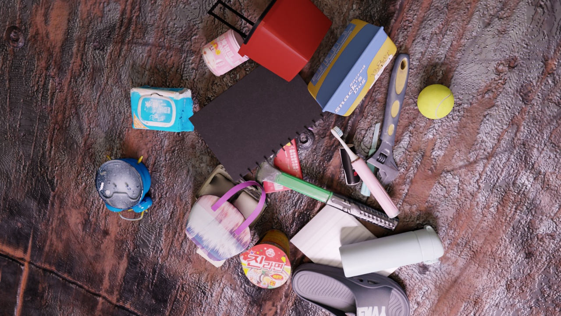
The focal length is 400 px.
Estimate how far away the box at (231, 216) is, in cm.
89.5
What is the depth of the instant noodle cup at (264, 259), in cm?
87.2
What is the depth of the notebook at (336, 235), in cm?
89.7
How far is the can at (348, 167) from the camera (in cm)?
83.7
